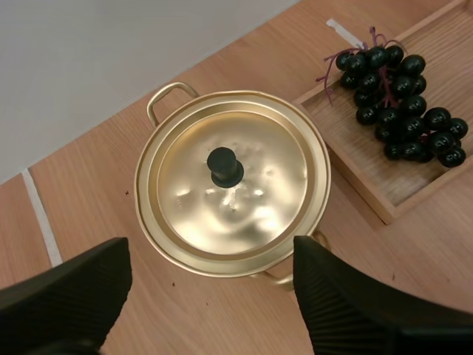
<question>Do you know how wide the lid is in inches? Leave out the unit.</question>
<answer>6.5</answer>
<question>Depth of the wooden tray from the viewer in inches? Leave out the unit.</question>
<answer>11.1</answer>
